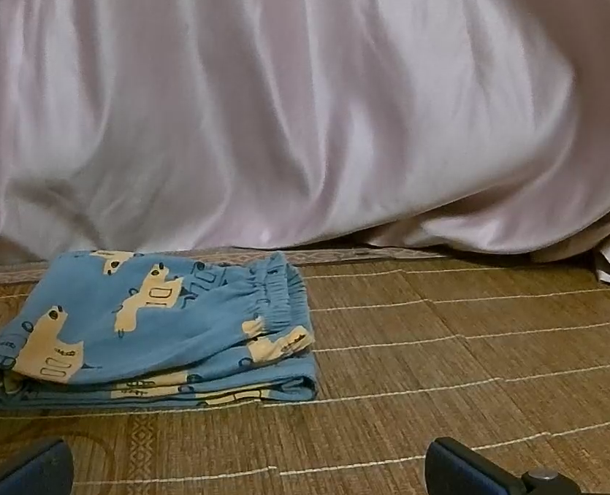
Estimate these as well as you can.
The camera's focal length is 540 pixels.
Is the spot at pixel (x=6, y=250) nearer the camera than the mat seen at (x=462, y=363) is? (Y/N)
N.
